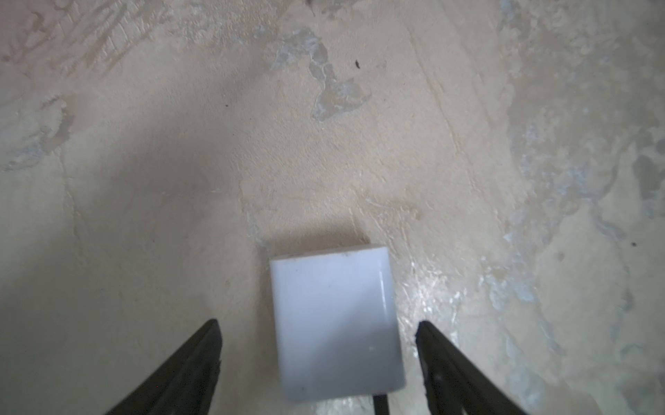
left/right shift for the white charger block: right 0.5 cm
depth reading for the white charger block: 9.1 cm
